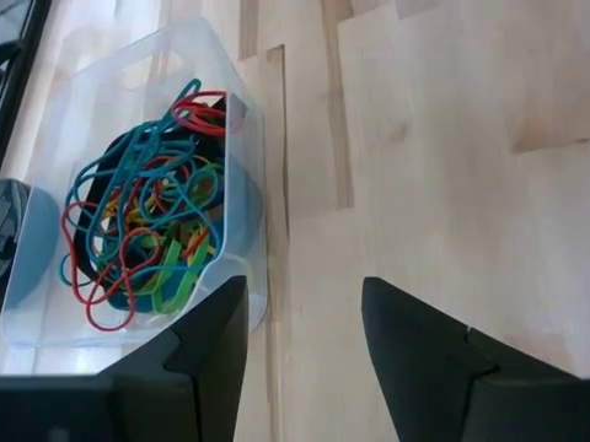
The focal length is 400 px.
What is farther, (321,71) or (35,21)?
(35,21)

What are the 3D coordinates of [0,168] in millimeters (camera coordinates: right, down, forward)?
(-338, -60, 433)

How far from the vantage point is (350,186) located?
250 millimetres

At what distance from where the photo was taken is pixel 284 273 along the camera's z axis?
0.25 m

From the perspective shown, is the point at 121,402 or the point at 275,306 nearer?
the point at 121,402

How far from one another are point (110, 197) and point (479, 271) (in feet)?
0.77

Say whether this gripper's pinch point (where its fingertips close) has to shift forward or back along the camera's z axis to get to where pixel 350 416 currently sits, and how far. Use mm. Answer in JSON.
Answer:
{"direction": "forward", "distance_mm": 92}

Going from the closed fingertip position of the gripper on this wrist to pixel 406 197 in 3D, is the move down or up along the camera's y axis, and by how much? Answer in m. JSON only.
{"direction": "up", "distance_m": 0.034}

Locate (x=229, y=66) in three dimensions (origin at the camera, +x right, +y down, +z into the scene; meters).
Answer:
(-0.056, -0.131, 0.335)

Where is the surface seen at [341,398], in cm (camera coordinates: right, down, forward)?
(2.4, 9.2, 20.7)

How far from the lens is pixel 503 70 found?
0.24 meters

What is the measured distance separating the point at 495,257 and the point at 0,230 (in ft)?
1.27

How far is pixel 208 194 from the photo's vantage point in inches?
9.78

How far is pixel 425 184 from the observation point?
0.759 ft

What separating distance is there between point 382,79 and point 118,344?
0.26 meters

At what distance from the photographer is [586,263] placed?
18.8cm

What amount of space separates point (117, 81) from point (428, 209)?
1.115 ft

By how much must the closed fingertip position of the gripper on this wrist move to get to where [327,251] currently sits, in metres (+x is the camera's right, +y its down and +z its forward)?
(0.016, -0.002, 0.130)

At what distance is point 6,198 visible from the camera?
35.1cm

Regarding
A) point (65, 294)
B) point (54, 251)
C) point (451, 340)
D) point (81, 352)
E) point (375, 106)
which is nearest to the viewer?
point (451, 340)

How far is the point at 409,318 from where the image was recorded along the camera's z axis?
0.08 meters

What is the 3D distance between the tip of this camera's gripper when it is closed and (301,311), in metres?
0.13

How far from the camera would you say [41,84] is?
1.531ft

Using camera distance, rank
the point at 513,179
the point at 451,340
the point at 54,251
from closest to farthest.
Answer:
the point at 451,340 < the point at 513,179 < the point at 54,251

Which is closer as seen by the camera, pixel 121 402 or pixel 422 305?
pixel 121 402

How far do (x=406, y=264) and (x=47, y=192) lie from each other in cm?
34.6

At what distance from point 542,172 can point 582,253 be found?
45 millimetres
